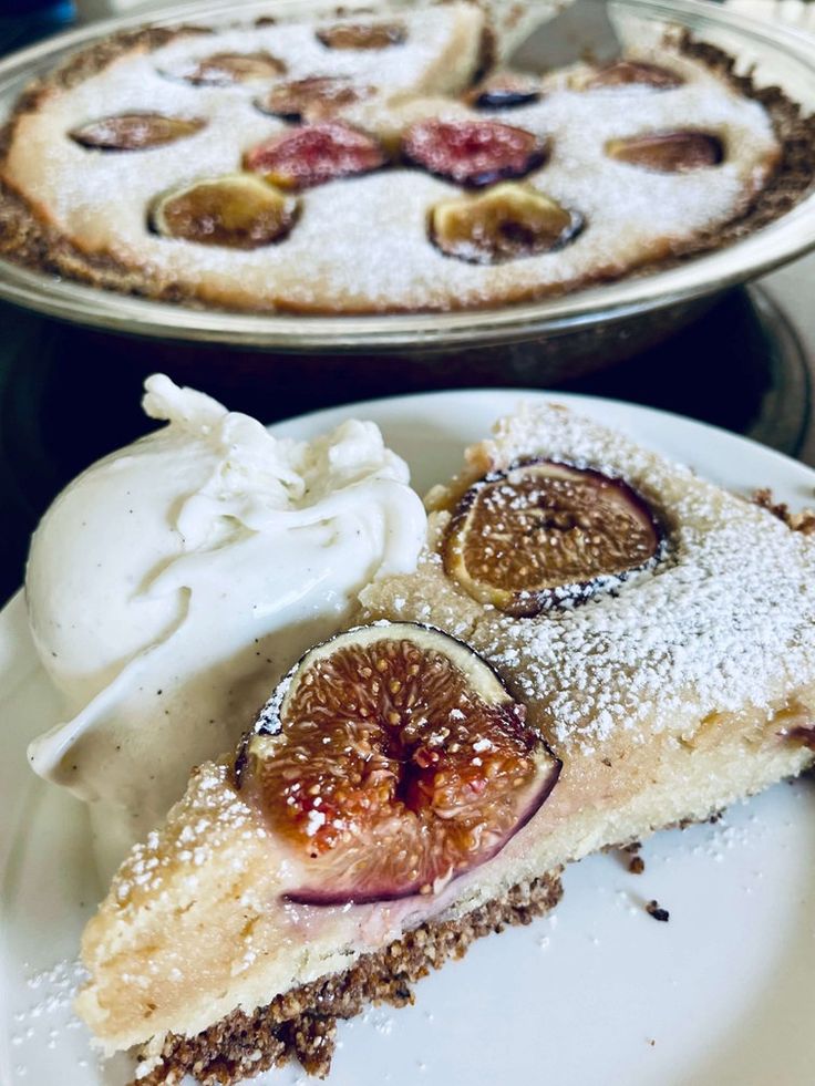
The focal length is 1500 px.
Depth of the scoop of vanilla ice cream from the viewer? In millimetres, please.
205
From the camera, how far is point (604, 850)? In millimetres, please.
214
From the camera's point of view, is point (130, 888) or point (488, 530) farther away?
point (488, 530)
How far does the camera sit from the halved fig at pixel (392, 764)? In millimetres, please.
193
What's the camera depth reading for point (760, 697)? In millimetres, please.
205
